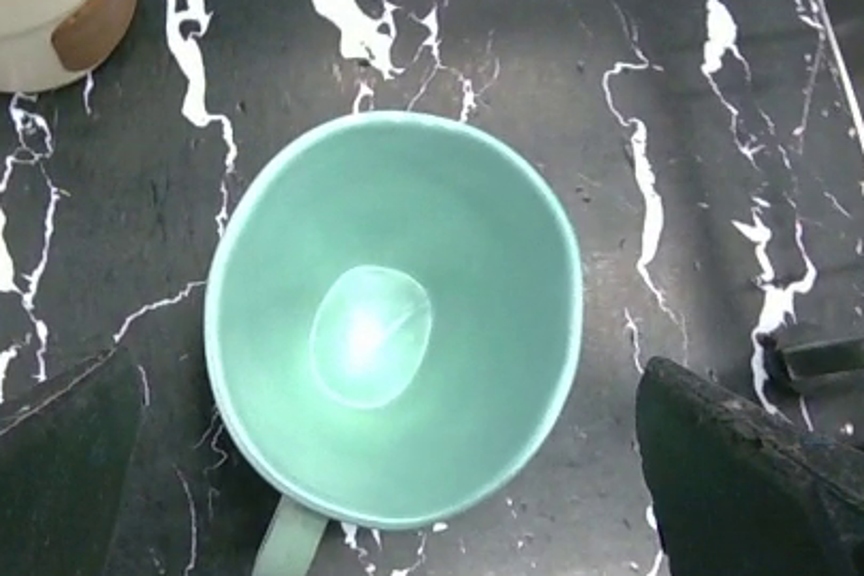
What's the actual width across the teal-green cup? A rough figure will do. Close to 0.09 metres.
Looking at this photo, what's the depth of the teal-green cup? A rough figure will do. The depth is 0.25 metres.
